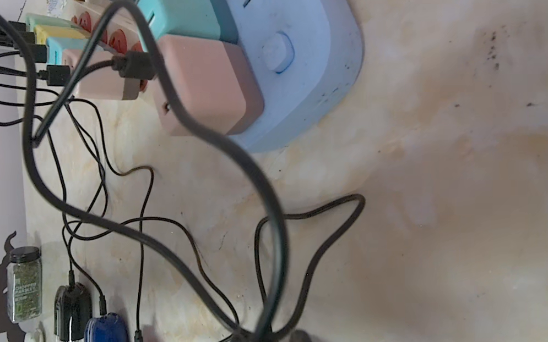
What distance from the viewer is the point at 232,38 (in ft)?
0.641

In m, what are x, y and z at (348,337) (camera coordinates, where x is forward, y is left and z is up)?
(0.198, -0.038, -0.080)

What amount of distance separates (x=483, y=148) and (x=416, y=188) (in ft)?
0.104

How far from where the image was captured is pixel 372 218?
0.601 feet

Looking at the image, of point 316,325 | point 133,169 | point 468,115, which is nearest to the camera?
point 468,115

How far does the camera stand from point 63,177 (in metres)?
0.534

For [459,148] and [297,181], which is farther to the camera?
[297,181]

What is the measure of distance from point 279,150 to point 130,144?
21.3 centimetres

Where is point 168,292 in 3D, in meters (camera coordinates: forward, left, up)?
(0.328, 0.092, -0.098)

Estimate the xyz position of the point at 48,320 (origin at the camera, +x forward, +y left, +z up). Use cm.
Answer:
(60.8, 36.5, -22.3)

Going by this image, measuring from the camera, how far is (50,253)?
593mm

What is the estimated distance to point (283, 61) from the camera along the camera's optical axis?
0.566ft

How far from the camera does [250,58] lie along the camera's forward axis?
194mm

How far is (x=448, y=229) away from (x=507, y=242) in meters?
0.022

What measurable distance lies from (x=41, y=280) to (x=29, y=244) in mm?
106

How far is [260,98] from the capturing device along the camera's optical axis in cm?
18.7

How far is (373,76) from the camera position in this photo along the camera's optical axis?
0.178m

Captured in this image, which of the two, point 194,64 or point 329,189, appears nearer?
point 194,64

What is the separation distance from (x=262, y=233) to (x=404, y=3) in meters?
0.148

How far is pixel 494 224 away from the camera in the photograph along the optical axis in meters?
0.146

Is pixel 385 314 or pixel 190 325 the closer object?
pixel 385 314

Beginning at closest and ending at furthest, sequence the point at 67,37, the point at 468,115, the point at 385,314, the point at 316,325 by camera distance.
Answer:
the point at 468,115, the point at 385,314, the point at 316,325, the point at 67,37
